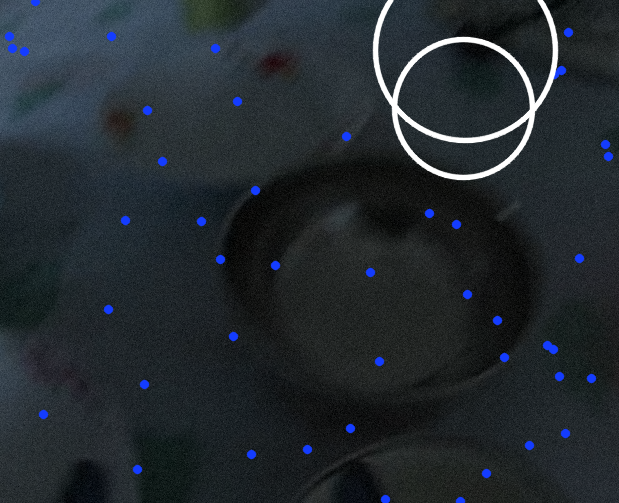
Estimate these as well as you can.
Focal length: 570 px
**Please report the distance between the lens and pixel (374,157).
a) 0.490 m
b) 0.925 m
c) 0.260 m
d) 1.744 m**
c

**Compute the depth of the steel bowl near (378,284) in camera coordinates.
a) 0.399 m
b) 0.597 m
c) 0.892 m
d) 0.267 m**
d

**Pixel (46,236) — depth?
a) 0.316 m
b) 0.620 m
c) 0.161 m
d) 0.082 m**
a

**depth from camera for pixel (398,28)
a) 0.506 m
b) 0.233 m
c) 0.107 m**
a

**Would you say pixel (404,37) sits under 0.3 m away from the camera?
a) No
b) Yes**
a

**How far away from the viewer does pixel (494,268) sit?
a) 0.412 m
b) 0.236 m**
b

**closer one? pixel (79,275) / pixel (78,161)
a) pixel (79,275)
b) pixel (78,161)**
a

